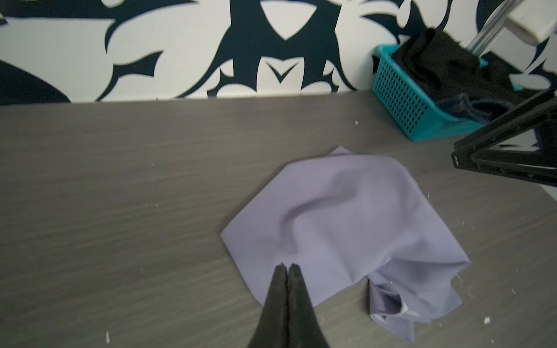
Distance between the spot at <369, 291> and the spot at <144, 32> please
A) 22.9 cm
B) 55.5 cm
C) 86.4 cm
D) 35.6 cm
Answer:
B
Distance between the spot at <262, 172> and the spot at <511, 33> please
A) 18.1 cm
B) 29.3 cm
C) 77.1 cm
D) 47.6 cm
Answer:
C
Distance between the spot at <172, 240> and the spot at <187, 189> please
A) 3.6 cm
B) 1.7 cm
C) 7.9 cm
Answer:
C
